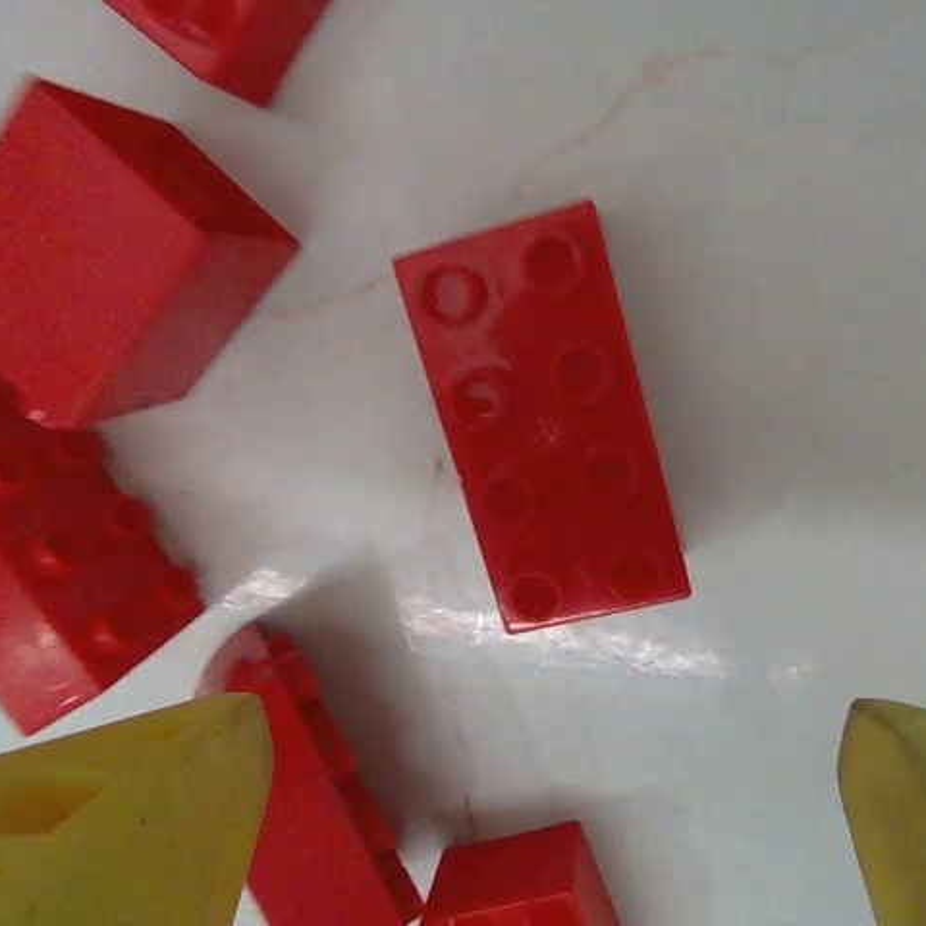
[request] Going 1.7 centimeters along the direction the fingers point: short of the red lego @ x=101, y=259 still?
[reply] Yes.
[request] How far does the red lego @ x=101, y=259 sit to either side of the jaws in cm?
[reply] left 6
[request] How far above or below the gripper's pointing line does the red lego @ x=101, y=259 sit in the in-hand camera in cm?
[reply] up 5
